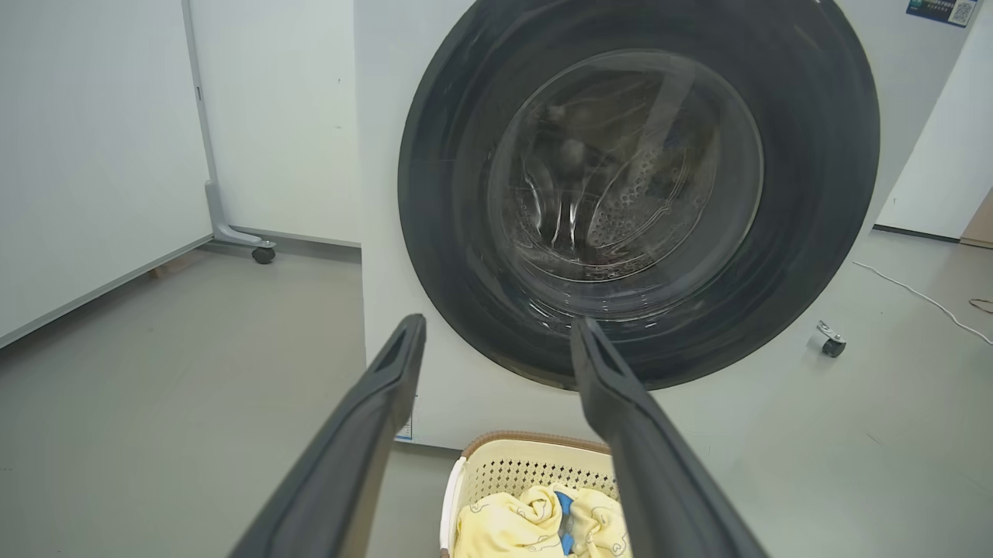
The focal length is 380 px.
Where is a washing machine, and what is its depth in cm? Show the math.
Position in the image: (632, 153)
Edge pixels: (362, 239), (858, 239)
Apparent span = 858 - 362 = 496 px
True span ~ 52.3 cm
Depth = focal length * true span / apparent span = 380 * 52.3 / 496 = 40.1 cm
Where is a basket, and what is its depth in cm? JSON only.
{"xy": [508, 462], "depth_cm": 51.9}
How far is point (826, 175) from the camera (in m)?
0.357
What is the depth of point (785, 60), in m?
0.323
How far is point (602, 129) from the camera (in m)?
0.416
